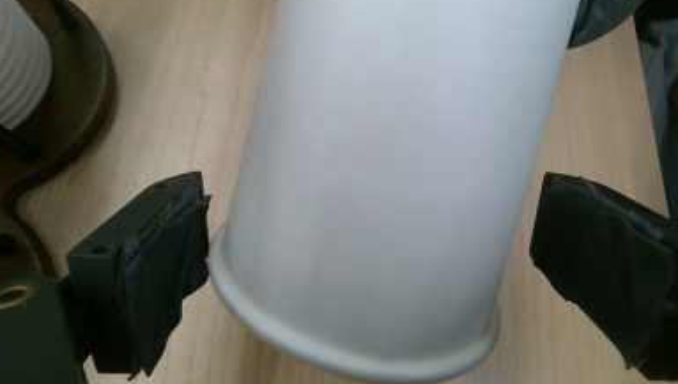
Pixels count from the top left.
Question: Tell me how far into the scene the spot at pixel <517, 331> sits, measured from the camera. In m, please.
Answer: approx. 0.178 m

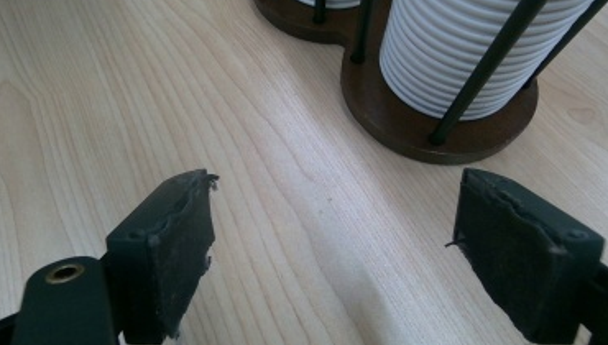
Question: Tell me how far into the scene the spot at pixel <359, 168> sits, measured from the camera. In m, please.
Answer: approx. 0.185 m

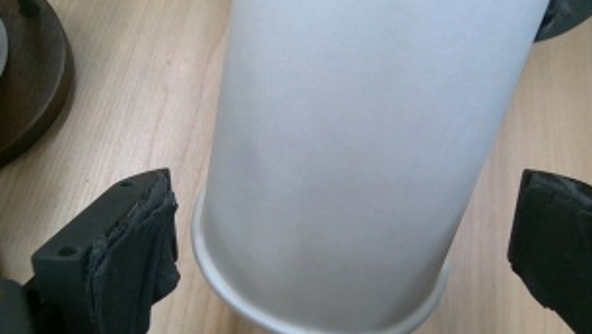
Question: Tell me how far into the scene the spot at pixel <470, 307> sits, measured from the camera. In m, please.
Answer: approx. 0.184 m

